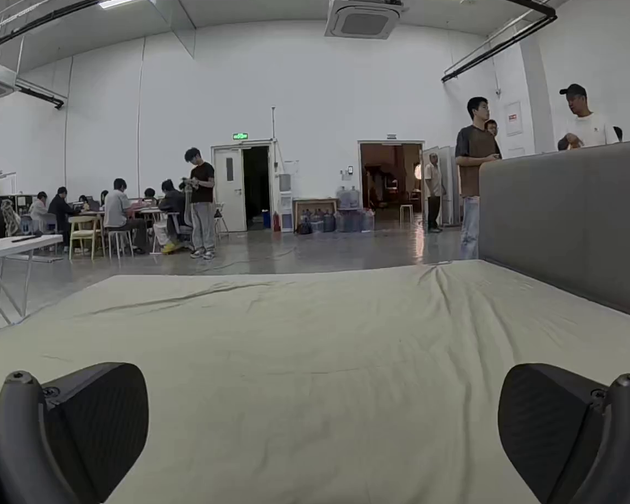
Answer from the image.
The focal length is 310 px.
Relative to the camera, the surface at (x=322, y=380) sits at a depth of 620 millimeters.
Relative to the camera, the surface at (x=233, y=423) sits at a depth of 485 millimeters.
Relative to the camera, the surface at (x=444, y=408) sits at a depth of 485 millimeters.
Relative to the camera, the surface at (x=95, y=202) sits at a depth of 5915 millimeters.
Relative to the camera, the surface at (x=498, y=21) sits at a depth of 5583 millimeters.
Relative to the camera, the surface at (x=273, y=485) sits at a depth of 356 millimeters.
